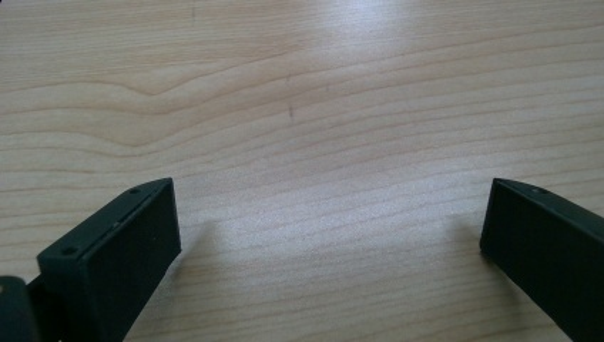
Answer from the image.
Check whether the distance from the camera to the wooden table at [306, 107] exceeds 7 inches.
no
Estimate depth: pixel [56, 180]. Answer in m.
Its depth is about 0.118 metres.
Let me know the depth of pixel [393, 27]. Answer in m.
Roughly 0.143 metres.
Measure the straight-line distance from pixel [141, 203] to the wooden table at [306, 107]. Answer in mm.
Close to 75 millimetres.
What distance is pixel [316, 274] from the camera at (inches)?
It's 3.9 inches away.
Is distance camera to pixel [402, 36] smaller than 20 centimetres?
yes
